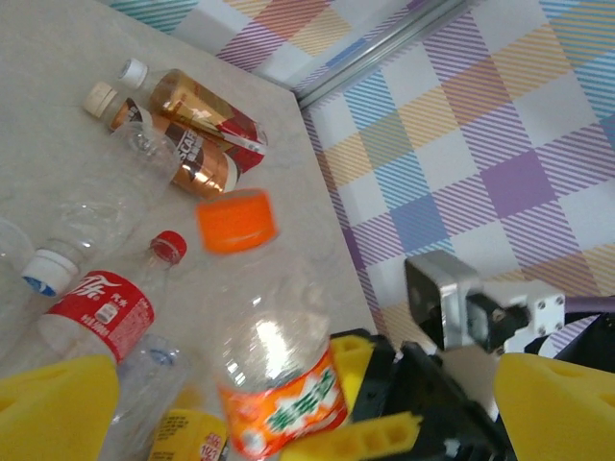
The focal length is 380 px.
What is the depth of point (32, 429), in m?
0.065
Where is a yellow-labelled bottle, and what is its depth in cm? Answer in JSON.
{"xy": [186, 432], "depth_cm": 28.1}
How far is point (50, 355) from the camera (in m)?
0.236
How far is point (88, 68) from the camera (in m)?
0.391
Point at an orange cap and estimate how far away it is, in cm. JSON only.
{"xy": [236, 221], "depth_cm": 14.4}
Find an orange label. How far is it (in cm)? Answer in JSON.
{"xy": [283, 402], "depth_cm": 15.2}
